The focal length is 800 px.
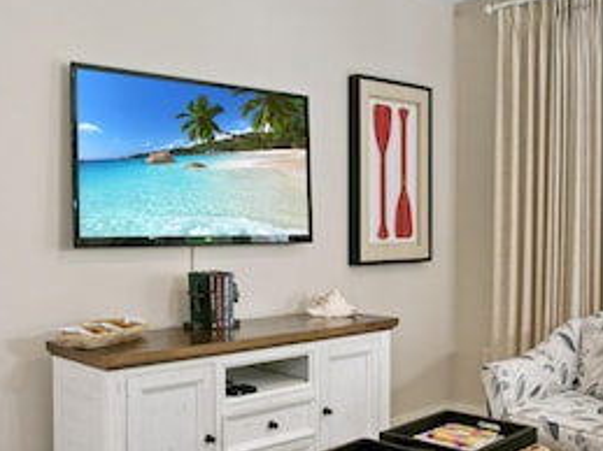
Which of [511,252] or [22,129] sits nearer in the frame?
[22,129]

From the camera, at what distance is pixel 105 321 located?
3345 millimetres

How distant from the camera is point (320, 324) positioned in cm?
365

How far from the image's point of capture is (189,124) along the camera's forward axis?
142 inches

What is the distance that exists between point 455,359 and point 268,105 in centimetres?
202

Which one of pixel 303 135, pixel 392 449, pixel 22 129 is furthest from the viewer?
pixel 303 135

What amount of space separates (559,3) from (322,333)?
2243 mm

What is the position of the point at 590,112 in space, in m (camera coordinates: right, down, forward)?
(1.52, -0.60, 4.09)

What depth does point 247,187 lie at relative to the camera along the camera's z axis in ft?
12.5

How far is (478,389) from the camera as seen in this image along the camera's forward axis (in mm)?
4727

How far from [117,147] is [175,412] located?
43.8 inches

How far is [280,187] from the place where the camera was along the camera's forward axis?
3.92 meters

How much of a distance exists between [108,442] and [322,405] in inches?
38.3

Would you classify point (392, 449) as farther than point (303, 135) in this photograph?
No

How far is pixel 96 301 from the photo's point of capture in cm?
342

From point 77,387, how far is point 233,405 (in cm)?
58

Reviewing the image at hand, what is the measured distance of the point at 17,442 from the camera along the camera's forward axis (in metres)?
3.20

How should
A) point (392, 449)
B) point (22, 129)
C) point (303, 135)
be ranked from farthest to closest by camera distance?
point (303, 135) → point (22, 129) → point (392, 449)

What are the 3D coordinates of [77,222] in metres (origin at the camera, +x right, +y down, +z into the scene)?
(-0.87, -0.01, 3.32)

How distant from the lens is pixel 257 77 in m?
3.93

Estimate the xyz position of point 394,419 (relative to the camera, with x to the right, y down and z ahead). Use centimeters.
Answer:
(54, 111, 453)

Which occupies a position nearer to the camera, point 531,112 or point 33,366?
point 33,366

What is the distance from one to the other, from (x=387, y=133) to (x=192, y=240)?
4.57 feet
